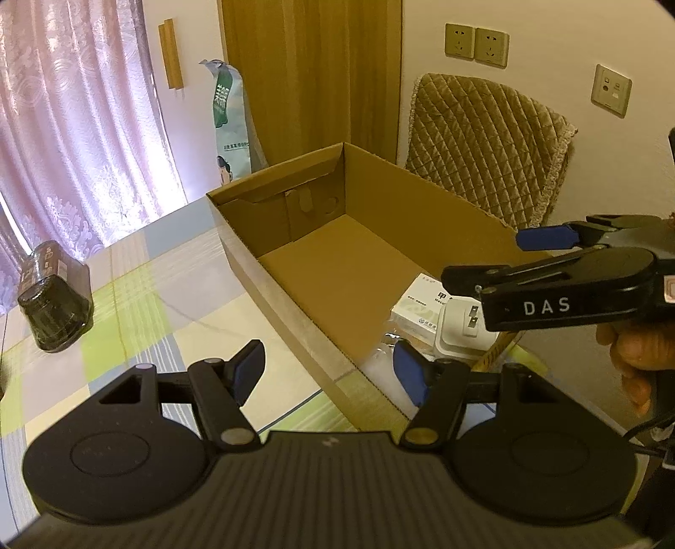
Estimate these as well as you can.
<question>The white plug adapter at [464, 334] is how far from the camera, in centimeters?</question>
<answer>Roughly 27.3 cm from the viewpoint.</answer>
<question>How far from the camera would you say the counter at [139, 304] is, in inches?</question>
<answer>Approximately 15.4 in.</answer>
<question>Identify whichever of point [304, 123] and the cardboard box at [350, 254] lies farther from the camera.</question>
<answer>Point [304, 123].</answer>
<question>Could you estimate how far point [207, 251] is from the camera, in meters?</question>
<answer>That's 0.469 m.</answer>
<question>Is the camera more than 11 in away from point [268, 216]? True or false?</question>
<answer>True</answer>
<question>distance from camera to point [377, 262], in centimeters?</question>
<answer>I'd estimate 43.4 cm.</answer>
